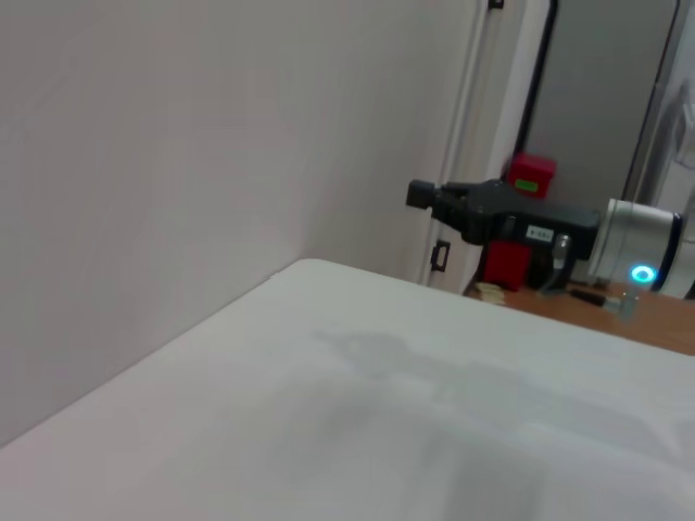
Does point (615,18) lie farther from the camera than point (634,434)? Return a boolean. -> True
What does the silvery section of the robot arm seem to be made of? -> Metal, by the look of it
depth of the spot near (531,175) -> 2.80 m.
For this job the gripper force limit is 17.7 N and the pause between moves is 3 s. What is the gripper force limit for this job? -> The gripper force limit is 17.7 N.
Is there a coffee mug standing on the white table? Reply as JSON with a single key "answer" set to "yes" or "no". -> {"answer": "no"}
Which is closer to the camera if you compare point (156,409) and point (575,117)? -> Point (156,409).
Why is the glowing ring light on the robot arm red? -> The glowing ring on the robot arm is blue, not red.
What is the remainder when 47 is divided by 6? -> The remainder is 5
